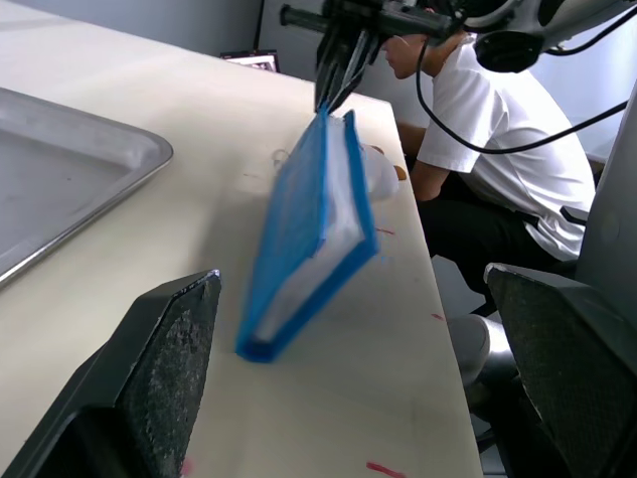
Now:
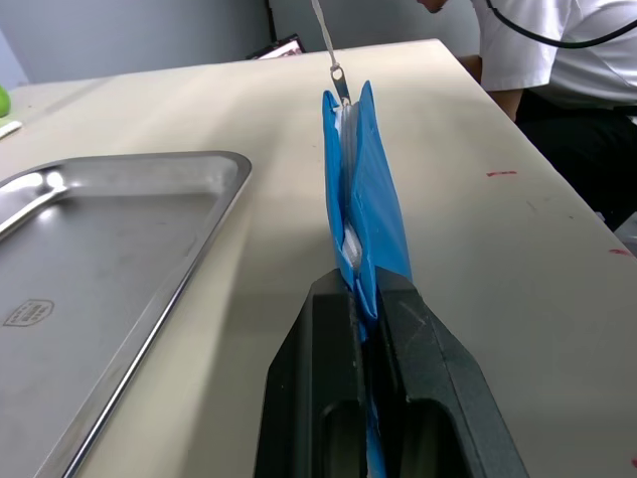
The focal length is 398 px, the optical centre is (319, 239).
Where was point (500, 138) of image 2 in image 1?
[396, 202]
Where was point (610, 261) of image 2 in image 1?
[427, 320]
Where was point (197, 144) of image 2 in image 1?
[133, 118]
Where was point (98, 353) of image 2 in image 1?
out of view
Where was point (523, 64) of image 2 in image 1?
[454, 150]
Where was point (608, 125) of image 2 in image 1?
[507, 223]
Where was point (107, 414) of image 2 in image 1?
out of view
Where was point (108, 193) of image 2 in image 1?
[22, 133]
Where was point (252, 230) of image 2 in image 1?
[149, 211]
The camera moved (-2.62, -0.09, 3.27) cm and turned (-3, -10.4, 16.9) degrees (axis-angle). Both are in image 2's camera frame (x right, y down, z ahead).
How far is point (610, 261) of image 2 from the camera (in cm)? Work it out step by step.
In image 1: (427, 320)
Lens distortion: small
With the camera's turn undone = (427, 320) rotated by (3, 10.4, -16.9) degrees = (525, 256)
Parallax in x = 525 - 610 = -85 px
Pixels from centre = 525 - 319 = 206 px
Depth = (focal length * move right - pixels from centre * move ahead) / parallax = (398 * (-2.62) - 206 * 3.27) / (-85) = (-1042.76 - 673.62) / (-85) = -1716.38 / (-85) = 20.2 cm
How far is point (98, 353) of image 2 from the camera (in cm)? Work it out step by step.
In image 1: out of view, so can't triangulate
Depth by eye: about 18.4 cm
